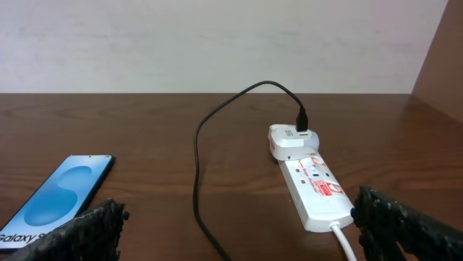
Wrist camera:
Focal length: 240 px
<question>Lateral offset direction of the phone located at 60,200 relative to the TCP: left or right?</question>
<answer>Hmm, left.</answer>
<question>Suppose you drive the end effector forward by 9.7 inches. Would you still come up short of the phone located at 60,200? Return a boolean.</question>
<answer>False</answer>
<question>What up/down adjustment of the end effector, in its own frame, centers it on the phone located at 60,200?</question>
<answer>It's 5.1 inches down.</answer>
